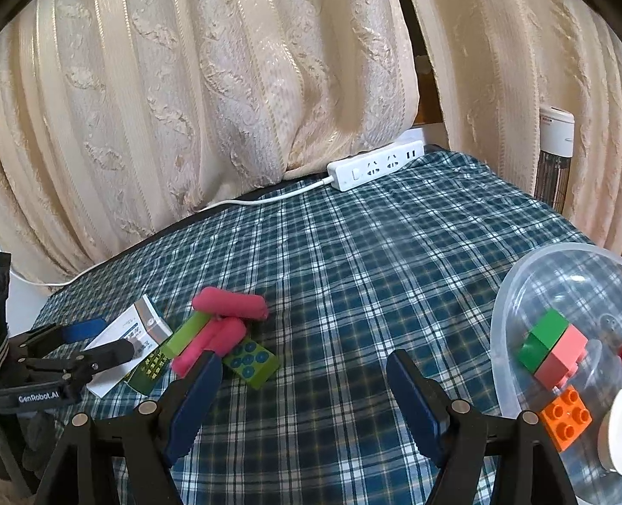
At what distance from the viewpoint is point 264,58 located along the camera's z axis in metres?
0.334

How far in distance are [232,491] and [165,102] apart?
55.3 cm

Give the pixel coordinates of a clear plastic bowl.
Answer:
(501, 323)

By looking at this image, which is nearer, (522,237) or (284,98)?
(522,237)

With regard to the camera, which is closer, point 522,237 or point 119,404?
point 119,404

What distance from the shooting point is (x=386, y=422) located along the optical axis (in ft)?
0.432

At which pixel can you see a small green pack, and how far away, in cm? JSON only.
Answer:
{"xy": [149, 366], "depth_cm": 19.5}

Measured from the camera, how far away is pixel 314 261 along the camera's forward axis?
282 millimetres

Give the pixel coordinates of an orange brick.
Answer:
[566, 415]

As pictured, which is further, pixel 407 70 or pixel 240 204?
pixel 240 204

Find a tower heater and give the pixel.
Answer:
(554, 151)

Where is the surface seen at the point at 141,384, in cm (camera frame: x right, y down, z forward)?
(-15.5, 11.6, 18.2)

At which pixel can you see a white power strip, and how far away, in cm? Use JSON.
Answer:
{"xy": [377, 164], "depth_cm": 40.9}

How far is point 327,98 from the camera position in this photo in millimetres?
431

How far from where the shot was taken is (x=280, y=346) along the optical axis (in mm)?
204

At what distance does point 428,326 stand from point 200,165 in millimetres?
455

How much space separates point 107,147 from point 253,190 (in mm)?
332

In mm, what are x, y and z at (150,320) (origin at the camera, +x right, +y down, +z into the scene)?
(-141, 57, 196)

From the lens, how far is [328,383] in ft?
0.544

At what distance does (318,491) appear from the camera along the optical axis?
10.4cm

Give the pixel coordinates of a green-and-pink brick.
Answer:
(552, 345)

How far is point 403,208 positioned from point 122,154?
525mm

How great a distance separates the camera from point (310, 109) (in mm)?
435
